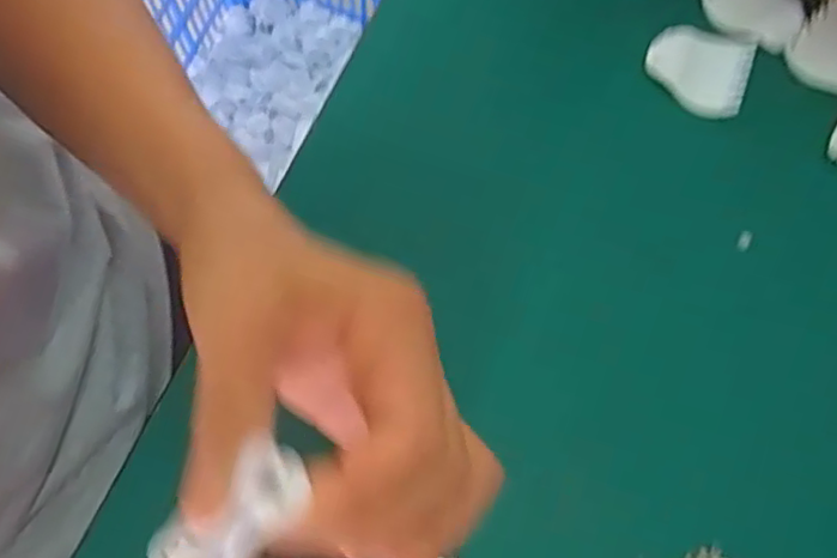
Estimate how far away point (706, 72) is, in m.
0.353
